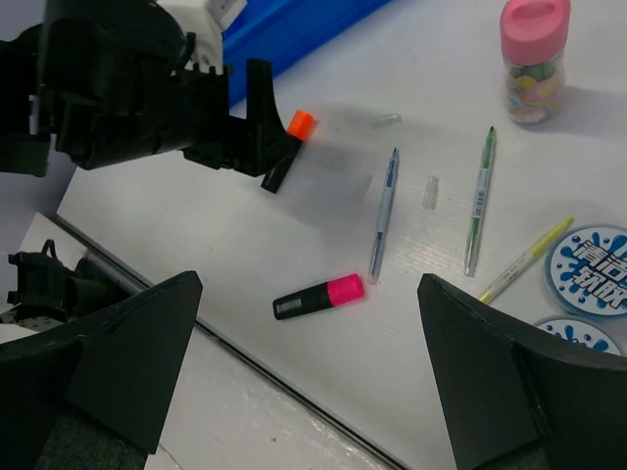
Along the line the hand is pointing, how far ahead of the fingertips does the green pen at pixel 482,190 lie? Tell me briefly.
177 mm forward.

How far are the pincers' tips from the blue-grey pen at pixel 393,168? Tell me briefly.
About 283 mm.

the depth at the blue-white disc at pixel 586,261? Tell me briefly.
Roughly 252 mm.

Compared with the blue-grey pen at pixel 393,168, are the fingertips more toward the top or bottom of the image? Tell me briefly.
The fingertips are closer to the bottom edge than the blue-grey pen at pixel 393,168.

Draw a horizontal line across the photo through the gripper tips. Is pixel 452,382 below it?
Yes.

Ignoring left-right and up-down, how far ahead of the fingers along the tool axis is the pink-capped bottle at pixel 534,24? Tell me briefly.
184 mm.

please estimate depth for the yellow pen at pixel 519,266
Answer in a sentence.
The camera is 326 mm from the yellow pen at pixel 519,266.

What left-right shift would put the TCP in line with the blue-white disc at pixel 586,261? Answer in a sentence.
My estimate is 180 mm right.

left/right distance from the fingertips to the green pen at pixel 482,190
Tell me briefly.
From here, 152 mm right.

